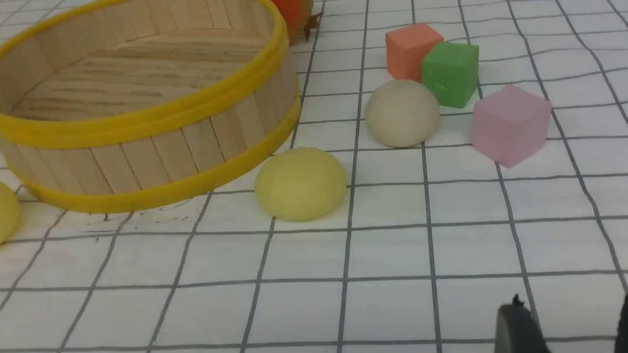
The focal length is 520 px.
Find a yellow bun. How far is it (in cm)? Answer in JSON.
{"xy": [301, 182], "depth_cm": 31.6}
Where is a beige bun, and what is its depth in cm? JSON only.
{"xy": [403, 113], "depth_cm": 36.2}
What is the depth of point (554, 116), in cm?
38.5
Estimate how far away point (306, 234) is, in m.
0.32
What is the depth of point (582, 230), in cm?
30.2
